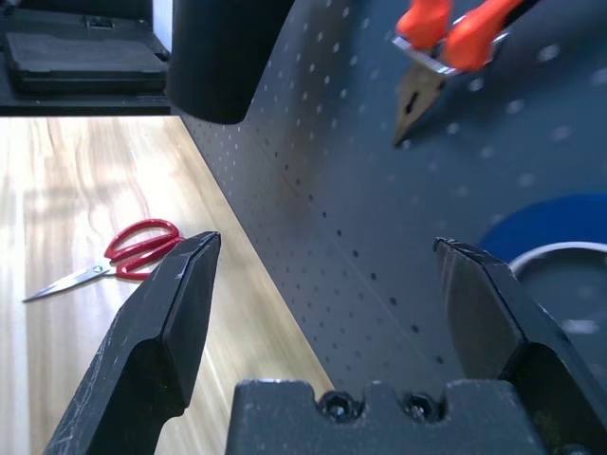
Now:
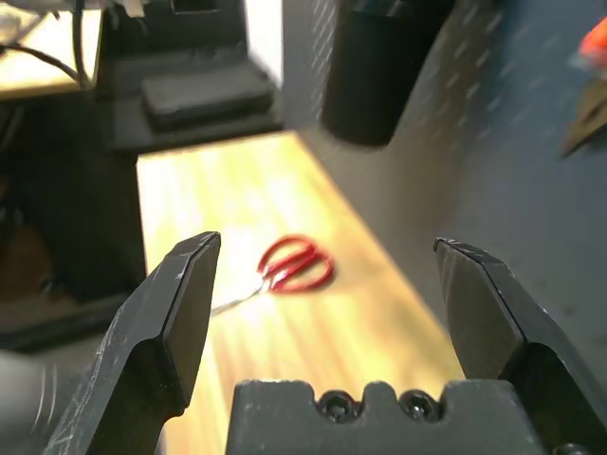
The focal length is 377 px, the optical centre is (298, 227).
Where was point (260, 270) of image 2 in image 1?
[110, 251]
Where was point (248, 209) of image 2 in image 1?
[108, 188]
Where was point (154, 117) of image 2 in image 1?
[17, 73]
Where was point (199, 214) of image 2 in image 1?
[46, 188]
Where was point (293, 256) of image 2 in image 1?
[150, 242]
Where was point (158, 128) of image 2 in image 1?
[24, 89]
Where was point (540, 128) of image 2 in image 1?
[377, 120]
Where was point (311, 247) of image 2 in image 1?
[172, 234]
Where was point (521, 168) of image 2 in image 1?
[361, 160]
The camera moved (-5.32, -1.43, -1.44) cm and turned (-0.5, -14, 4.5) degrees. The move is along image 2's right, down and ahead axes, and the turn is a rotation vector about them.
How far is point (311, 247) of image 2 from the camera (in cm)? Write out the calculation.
Same point in image 1: (172, 234)
Lens distortion: small
With the camera's turn undone = (172, 234) rotated by (0.5, 14, -4.5) degrees = (269, 236)
Disparity in x = 269 - 311 = -42 px
Pixels from centre = 269 - 298 = -29 px
Depth = (focal length · move right - pixels from centre · move ahead) / disparity = (377 · (-5.32) - (-29) · (-1.44)) / (-42) = (-2005.64 - 41.76) / (-42) = -2047.4 / (-42) = 48.7 cm
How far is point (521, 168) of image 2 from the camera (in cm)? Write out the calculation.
Same point in image 1: (361, 160)
Lens distortion: small
With the camera's turn undone = (361, 160) rotated by (0.5, 14, -4.5) degrees = (456, 143)
Disparity in x = 456 - 521 = -65 px
Pixels from centre = 456 - 298 = 158 px
Depth = (focal length · move right - pixels from centre · move ahead) / disparity = (377 · (-5.32) - 158 · (-1.44)) / (-65) = (-2005.64 - (-227.52)) / (-65) = -1778.12 / (-65) = 27.4 cm
